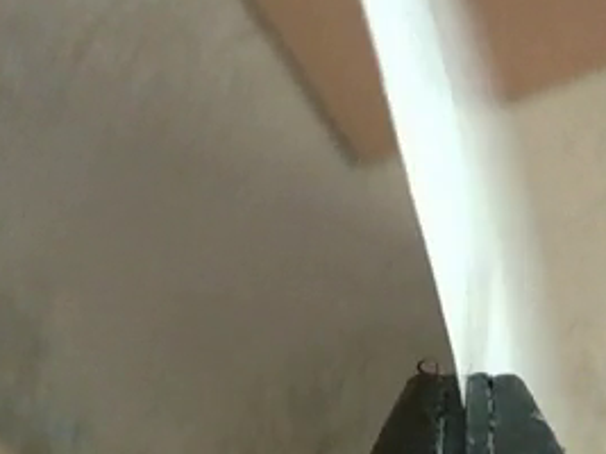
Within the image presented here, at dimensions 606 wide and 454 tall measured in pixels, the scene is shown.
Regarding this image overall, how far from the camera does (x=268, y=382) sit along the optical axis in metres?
0.425

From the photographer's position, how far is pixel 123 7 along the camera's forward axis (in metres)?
0.508

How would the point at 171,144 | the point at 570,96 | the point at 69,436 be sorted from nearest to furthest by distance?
the point at 69,436
the point at 171,144
the point at 570,96

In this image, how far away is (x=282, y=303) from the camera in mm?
445

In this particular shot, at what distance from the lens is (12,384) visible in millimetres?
401

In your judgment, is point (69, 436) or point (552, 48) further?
point (552, 48)

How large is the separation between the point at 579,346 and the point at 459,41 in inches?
8.18

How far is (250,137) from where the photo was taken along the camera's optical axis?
487 millimetres

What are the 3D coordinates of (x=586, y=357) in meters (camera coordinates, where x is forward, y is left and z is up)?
(0.468, -0.151, -0.070)

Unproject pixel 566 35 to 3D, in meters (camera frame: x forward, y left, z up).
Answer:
(0.587, -0.182, 0.132)

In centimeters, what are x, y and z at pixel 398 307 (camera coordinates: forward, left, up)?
(45.6, -4.9, -4.0)

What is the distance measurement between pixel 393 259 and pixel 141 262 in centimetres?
12.5

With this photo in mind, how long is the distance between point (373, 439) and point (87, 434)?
12.3 centimetres

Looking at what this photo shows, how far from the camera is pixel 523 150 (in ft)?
1.728

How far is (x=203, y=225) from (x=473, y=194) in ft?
0.498

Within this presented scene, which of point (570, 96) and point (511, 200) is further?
point (570, 96)

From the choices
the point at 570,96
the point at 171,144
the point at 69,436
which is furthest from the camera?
the point at 570,96

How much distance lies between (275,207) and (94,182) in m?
0.089

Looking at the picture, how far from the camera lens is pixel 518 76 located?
21.87 inches

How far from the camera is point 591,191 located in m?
0.524

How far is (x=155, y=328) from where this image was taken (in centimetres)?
42.5

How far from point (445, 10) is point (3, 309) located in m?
0.320

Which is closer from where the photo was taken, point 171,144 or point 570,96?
point 171,144
